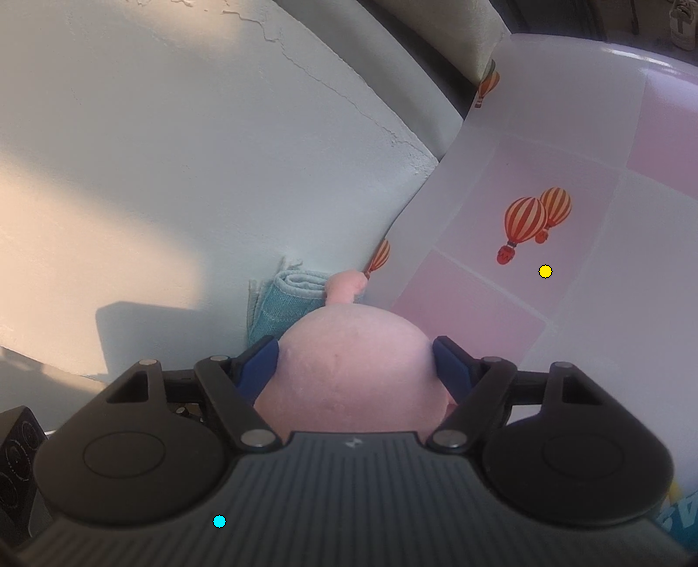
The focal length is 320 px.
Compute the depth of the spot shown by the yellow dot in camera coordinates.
6.8 inches
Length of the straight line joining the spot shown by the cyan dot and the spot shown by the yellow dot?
7.7 inches
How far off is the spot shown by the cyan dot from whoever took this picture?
1.4 inches
